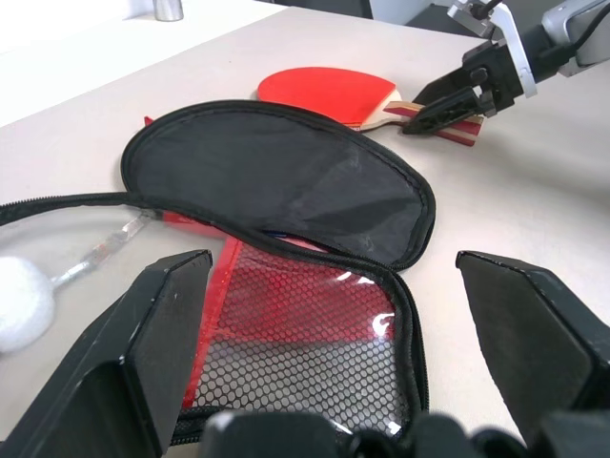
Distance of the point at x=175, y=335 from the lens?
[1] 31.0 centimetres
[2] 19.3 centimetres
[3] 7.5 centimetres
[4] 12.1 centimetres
3

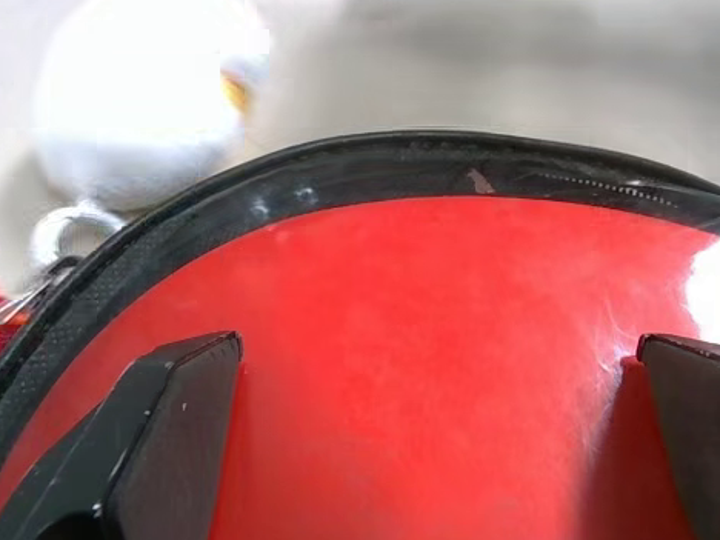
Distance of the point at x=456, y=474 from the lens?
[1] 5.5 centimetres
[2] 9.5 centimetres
2

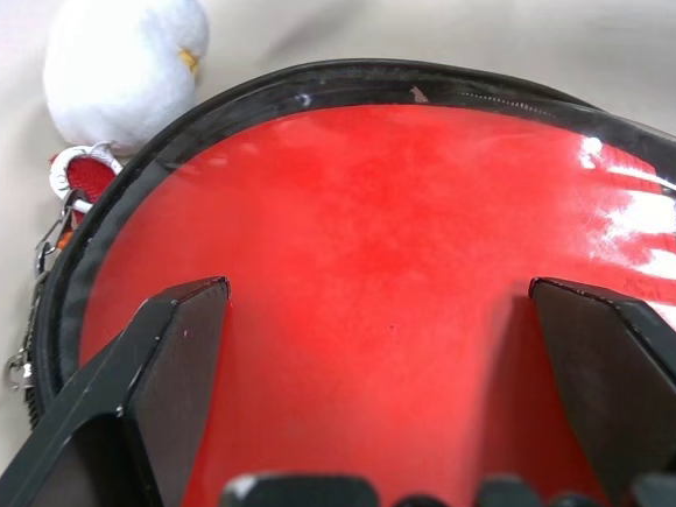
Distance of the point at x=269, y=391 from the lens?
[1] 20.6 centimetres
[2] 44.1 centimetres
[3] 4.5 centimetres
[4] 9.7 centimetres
4

